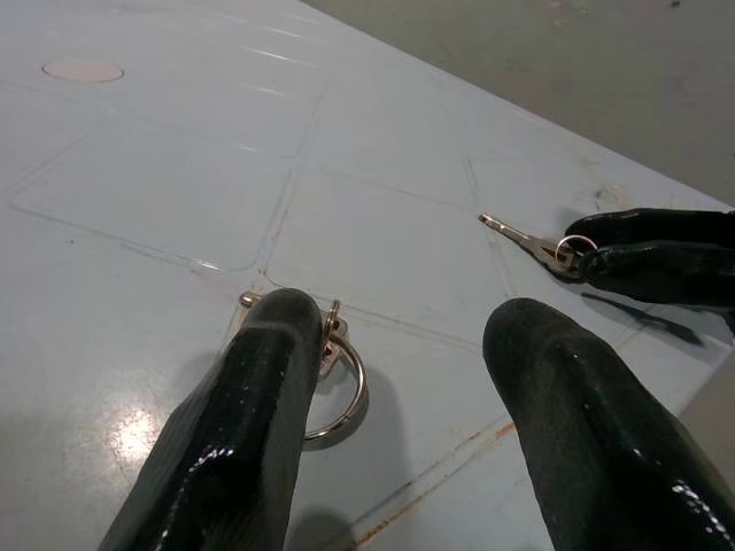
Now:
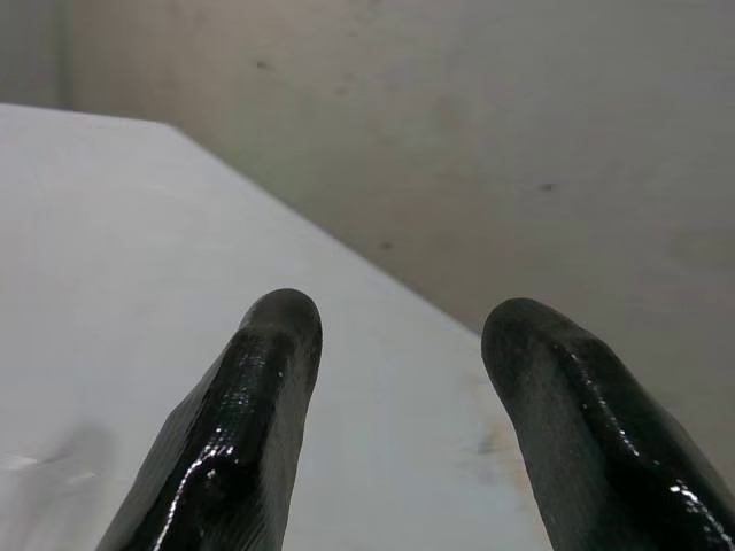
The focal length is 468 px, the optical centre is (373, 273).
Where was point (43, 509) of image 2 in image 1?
[288, 161]
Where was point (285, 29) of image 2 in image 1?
out of view
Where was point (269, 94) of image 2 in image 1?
out of view
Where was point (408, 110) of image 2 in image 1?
out of view
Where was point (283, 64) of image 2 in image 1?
out of view
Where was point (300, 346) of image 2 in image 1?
on the gripper
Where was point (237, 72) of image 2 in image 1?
out of view
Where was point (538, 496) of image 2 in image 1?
on the gripper
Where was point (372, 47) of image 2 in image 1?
out of view
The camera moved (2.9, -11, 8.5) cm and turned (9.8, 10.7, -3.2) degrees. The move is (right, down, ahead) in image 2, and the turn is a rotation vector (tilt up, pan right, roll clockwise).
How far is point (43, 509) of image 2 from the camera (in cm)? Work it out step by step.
Match in image 1: (288, 161)
Lens distortion: small
With the camera's turn undone = (288, 161) rotated by (-9.8, -10.7, 3.2) degrees = (201, 233)
Disparity in y = 233 − 509 = -276 px
Pixels from centre = 233 − 273 = -40 px
Depth = (focal length × move down − pixels from centre × move ahead) ÷ disparity = (468 × (-11) − (-40) × 8.5) ÷ (-276) = (-5148 − (-340)) ÷ (-276) = -4808 ÷ (-276) = 17.4 cm
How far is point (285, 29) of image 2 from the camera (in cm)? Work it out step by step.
Match in image 1: out of view, so can't triangulate
Depth ≈ 80.0 cm
